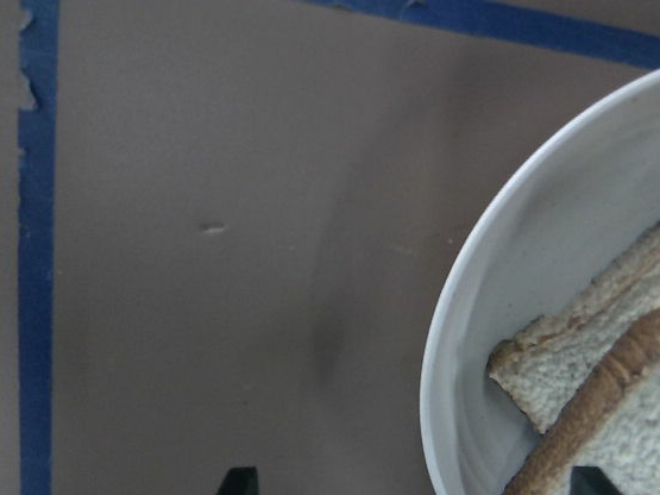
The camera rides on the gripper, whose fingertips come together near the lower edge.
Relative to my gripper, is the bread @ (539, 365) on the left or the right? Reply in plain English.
To reach the bread @ (539, 365), the hand has to go right.
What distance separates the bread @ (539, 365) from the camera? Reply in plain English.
Measured from the camera, the bread @ (539, 365) is 0.177m away.
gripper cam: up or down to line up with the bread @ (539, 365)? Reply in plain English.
To point right at the bread @ (539, 365), the image-frame shift for the gripper is up.
